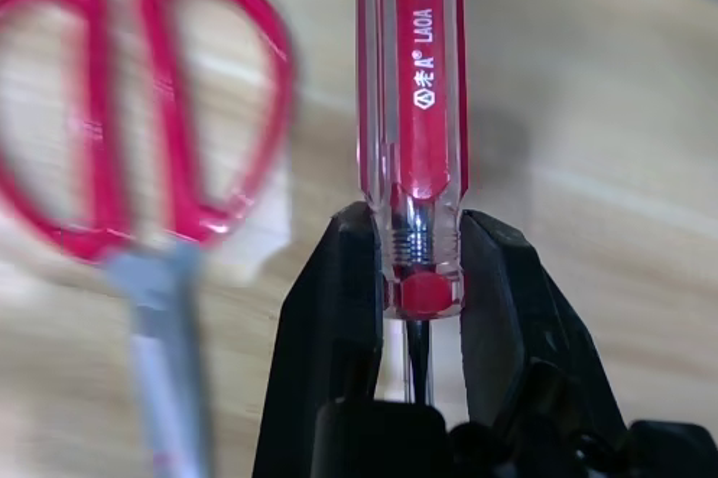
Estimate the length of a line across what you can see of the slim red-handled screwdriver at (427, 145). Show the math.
Real size ≈ 2.3 cm
Edge pixels: (359, 145), (467, 145)
Size in pixels = 467 − 359 = 108 px
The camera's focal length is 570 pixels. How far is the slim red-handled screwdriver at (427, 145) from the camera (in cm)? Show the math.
Depth = focal length × real size / size in pixels = 570 × 2.3 / 108 = 12.1 cm
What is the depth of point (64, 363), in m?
0.150
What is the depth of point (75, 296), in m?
0.155
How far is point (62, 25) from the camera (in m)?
0.174
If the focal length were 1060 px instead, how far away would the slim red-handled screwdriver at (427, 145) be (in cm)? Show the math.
Depth = focal length × real size / size in pixels = 1060 × 2.3 / 108 = 22.6 cm
